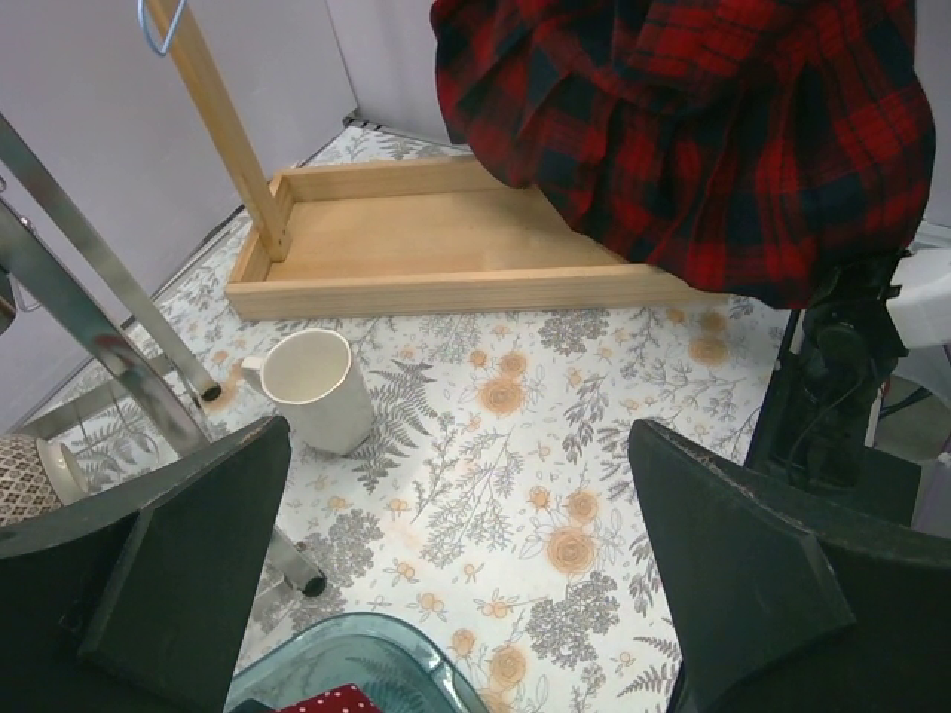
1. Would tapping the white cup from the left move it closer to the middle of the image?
yes
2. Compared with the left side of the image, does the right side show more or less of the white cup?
less
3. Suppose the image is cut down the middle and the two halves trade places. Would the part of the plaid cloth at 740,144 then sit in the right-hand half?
no
